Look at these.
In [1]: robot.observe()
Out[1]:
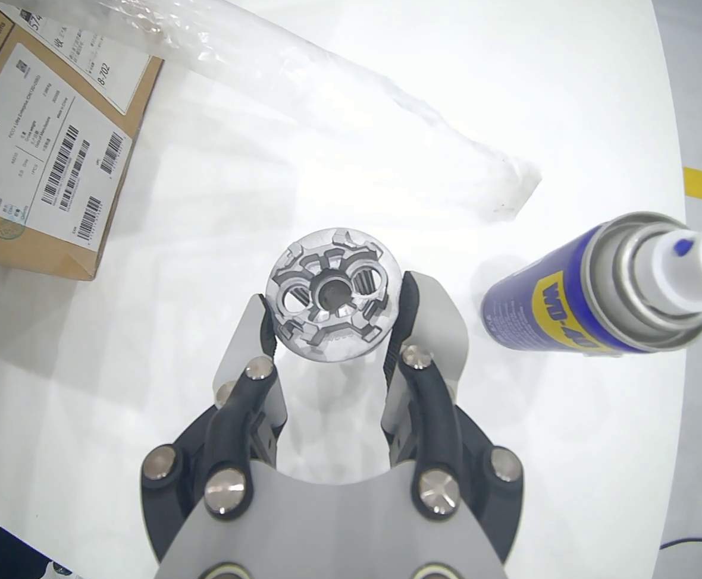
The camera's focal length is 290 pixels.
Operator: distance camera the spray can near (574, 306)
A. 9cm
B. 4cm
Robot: A. 9cm
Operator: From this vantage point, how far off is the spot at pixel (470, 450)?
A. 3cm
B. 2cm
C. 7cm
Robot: C. 7cm
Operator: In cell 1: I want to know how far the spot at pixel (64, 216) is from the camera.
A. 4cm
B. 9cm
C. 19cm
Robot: C. 19cm
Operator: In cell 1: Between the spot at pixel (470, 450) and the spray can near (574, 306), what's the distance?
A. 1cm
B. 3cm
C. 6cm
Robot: C. 6cm
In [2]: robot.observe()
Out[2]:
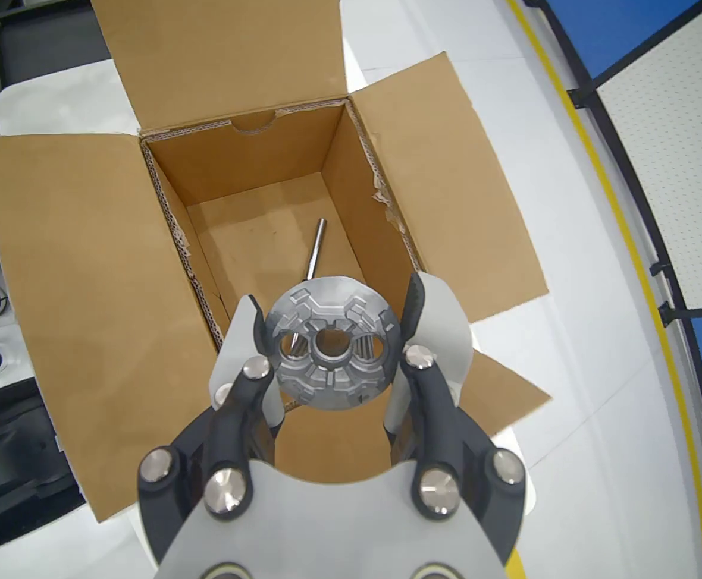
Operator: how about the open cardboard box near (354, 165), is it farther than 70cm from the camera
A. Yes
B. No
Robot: B. No
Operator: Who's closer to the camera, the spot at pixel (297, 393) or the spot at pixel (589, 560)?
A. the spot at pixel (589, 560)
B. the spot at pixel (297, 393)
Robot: B. the spot at pixel (297, 393)
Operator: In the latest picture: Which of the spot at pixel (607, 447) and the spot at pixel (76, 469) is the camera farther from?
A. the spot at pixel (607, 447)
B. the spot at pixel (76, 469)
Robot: A. the spot at pixel (607, 447)
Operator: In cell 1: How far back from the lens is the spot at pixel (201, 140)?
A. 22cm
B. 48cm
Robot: A. 22cm
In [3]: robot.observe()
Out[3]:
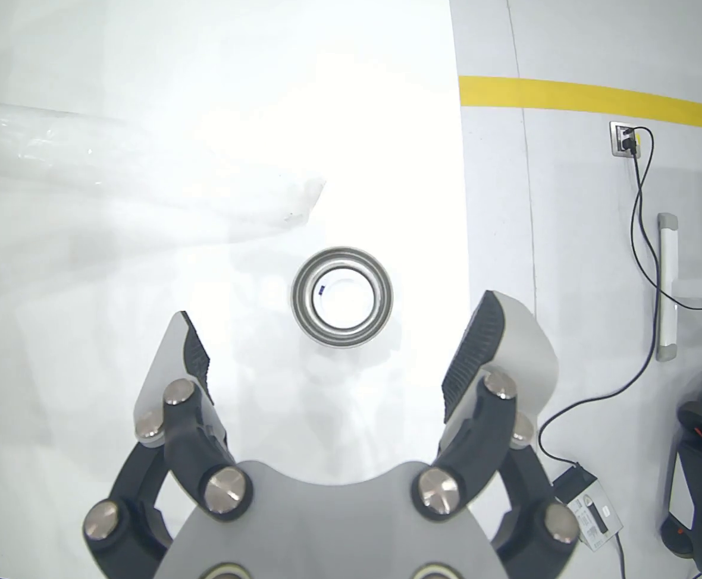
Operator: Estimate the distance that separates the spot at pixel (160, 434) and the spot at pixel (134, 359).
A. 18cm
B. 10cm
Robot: A. 18cm
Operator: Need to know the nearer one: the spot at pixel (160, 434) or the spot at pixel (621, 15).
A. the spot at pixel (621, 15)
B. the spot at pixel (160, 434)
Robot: B. the spot at pixel (160, 434)
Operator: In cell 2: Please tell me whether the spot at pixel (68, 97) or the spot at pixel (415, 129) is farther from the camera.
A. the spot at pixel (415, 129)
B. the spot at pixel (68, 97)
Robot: B. the spot at pixel (68, 97)
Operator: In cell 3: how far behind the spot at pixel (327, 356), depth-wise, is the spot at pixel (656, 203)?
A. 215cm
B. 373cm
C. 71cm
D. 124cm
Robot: C. 71cm
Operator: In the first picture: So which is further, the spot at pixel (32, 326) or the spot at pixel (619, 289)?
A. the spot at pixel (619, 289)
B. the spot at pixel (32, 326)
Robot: B. the spot at pixel (32, 326)
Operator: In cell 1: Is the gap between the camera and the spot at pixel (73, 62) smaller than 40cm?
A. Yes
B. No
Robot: A. Yes
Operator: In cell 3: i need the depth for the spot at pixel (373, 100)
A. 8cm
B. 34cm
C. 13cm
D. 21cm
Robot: D. 21cm
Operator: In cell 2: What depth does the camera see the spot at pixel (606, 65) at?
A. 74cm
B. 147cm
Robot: B. 147cm
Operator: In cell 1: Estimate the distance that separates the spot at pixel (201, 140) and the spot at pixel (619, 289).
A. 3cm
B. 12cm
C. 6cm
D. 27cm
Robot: D. 27cm
